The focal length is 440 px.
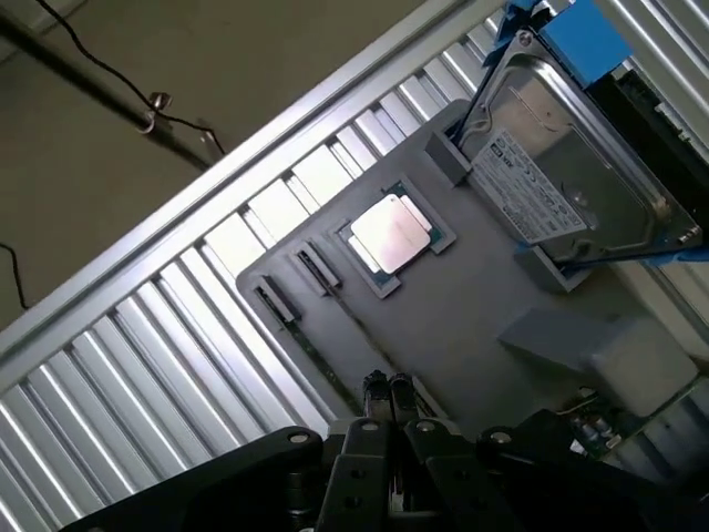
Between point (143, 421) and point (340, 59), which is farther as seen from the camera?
point (340, 59)

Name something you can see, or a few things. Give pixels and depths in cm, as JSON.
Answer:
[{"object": "silver hard drive", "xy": [571, 166], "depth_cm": 17.6}, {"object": "silver processor chip", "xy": [391, 233], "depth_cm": 28.2}]

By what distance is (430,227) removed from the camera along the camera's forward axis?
283 millimetres

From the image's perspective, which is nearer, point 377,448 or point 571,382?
point 377,448

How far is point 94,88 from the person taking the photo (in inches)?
15.62

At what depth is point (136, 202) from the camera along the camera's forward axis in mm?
1217

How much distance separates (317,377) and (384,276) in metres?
0.081

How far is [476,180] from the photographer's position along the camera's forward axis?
0.886ft

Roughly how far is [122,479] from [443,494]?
30.7 cm

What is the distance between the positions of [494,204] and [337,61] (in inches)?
42.85

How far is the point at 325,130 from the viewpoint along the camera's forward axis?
0.312 m

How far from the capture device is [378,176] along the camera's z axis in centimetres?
29.9

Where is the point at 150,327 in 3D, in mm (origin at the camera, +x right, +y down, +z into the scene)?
(-145, 40, 309)

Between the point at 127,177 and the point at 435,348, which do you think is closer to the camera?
the point at 435,348

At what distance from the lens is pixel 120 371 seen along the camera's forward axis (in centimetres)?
30.9

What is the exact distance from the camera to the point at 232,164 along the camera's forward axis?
311 mm

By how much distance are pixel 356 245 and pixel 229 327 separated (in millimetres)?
108

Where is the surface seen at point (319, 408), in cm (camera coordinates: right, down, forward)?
(-2.4, 9.5, 30.2)
